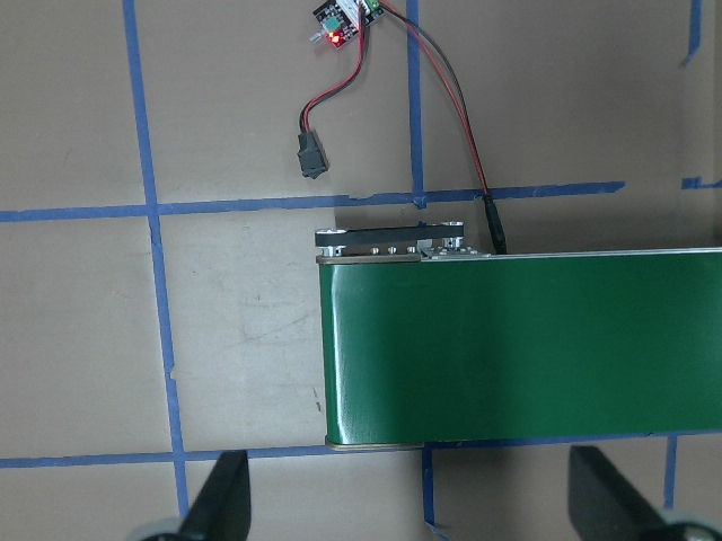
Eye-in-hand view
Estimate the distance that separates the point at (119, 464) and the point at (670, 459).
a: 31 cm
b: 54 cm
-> b
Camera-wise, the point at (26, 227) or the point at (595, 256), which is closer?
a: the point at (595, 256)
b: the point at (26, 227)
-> a
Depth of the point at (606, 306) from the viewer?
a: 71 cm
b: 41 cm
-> b
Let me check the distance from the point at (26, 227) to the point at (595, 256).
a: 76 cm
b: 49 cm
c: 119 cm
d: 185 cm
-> b
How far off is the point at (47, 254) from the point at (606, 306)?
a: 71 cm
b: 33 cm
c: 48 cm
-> c
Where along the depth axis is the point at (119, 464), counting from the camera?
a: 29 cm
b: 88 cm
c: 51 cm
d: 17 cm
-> c
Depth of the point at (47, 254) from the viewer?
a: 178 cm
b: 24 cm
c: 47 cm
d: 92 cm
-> c
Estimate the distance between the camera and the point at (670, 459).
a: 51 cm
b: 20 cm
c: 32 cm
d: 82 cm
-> a
